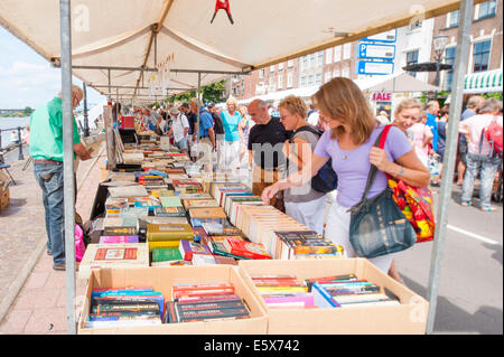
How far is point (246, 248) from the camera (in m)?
2.275
